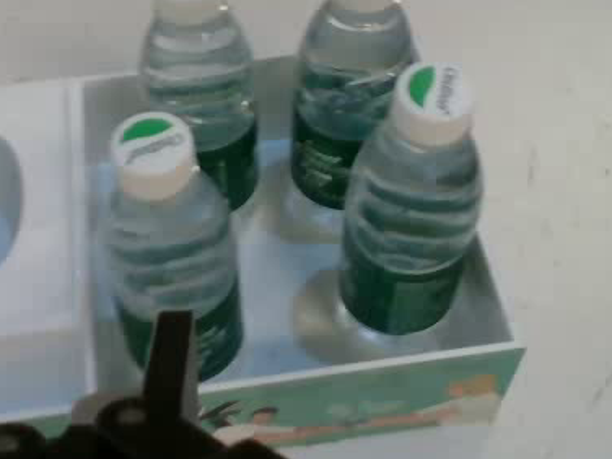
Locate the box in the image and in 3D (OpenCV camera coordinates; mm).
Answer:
(391, 388), at (39, 74, 470)

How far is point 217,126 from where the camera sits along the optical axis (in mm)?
477

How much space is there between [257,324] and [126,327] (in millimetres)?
107

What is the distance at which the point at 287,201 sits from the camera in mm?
582

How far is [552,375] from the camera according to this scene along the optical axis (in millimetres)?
534

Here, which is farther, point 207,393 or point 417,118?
point 207,393

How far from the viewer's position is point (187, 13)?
422 mm

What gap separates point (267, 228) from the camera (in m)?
0.575

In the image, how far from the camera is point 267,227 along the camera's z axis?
1.887ft

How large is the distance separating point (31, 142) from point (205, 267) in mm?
155

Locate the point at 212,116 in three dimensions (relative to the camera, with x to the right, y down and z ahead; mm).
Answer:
(-45, -55, 471)

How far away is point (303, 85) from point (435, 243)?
4.09 inches

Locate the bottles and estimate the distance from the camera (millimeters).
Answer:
[170, 248], 397 millimeters

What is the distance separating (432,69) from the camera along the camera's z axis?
39.3 cm

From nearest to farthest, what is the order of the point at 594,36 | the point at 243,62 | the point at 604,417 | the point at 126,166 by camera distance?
the point at 126,166
the point at 243,62
the point at 604,417
the point at 594,36

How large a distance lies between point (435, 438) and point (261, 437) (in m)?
0.089

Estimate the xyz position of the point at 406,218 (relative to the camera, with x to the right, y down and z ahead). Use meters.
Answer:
(0.043, -0.005, 0.427)

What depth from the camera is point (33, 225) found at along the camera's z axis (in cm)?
48.5
